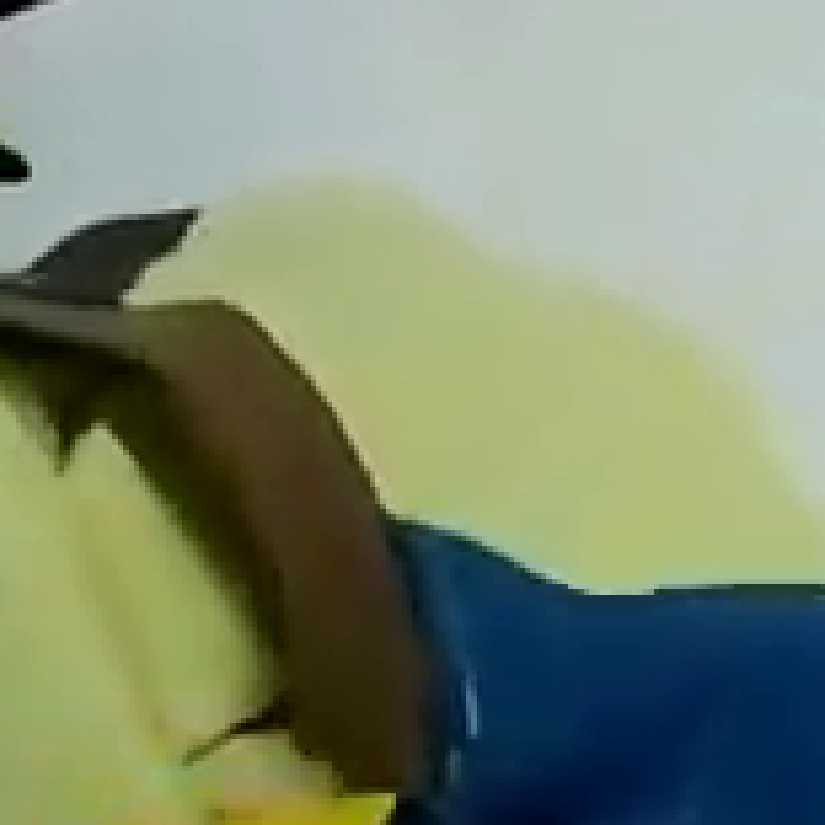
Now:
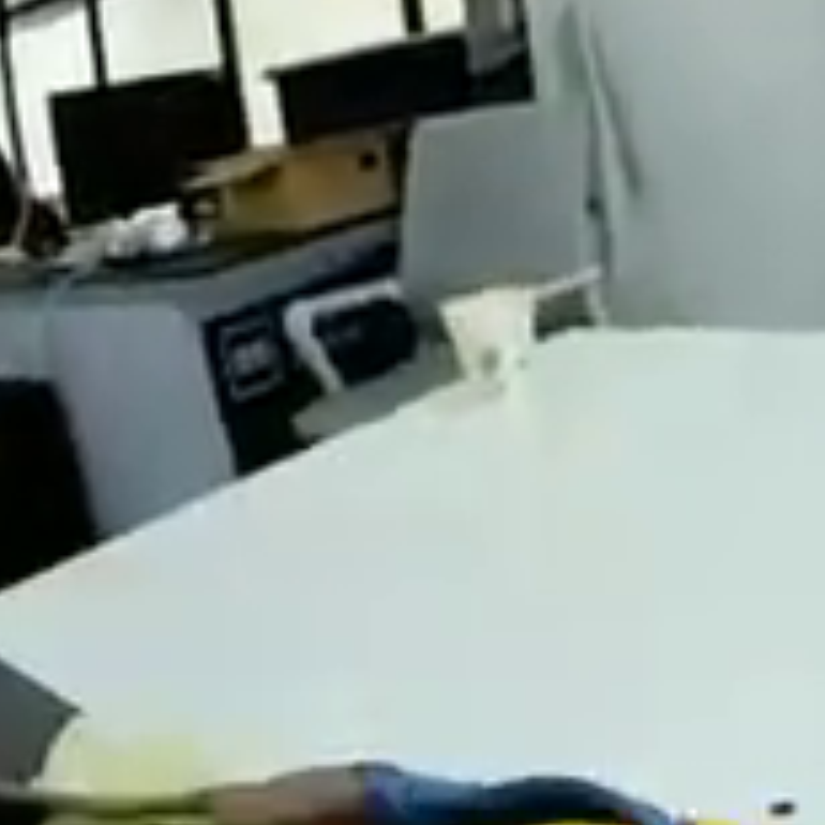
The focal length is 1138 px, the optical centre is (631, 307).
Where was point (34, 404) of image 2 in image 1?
out of view
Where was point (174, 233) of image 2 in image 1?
out of view
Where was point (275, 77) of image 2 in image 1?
out of view
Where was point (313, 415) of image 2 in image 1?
out of view
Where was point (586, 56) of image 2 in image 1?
out of view
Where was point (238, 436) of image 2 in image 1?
out of view
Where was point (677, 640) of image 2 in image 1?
out of view
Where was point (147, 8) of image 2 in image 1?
out of view
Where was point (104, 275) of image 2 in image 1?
out of view
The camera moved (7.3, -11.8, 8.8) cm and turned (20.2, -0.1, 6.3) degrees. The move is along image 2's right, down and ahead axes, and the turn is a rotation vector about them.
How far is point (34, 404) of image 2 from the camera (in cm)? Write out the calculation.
Same point in image 1: out of view, so can't triangulate
Depth by eye ≈ 232.2 cm
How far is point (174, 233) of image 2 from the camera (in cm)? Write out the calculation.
Same point in image 1: out of view, so can't triangulate
Depth by eye ≈ 224.6 cm
